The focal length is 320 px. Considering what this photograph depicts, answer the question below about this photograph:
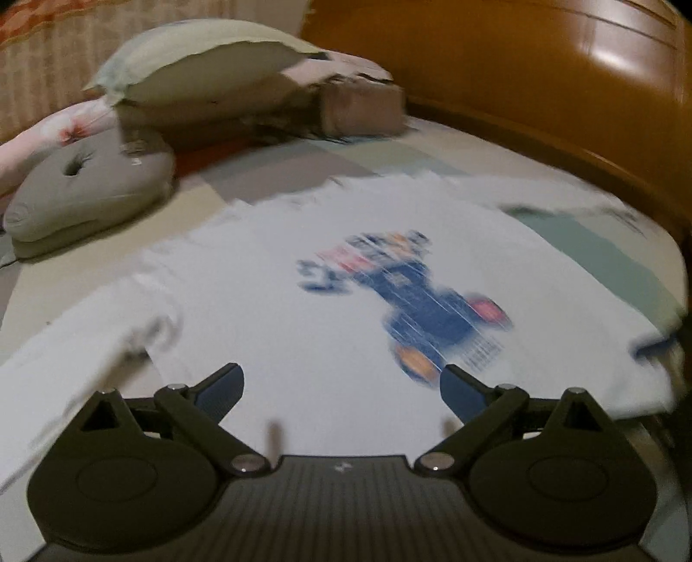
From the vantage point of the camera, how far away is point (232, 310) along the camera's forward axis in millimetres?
251

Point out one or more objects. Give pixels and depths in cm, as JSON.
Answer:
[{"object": "wooden headboard", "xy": [540, 87], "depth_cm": 57.9}, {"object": "grey cushion", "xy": [87, 190], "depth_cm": 32.7}]

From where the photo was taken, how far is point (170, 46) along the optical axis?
35.7 centimetres

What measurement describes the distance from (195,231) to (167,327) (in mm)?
156

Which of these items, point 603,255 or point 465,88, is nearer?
point 603,255

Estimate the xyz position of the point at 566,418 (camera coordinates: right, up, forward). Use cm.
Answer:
(6.3, -3.6, 6.8)

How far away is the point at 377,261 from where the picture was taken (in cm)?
30.0

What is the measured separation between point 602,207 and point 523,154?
12.53 inches

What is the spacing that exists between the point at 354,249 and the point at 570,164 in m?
0.671

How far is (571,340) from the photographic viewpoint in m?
0.222

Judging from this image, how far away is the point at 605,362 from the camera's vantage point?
20.1 centimetres

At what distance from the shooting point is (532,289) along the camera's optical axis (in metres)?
0.269

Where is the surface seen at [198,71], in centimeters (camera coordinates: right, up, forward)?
(-24.5, 37.6, 41.6)

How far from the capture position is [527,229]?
34.9 cm

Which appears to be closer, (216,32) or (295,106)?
(216,32)

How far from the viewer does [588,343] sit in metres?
0.218

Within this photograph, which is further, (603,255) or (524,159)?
(524,159)

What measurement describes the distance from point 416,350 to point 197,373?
154mm
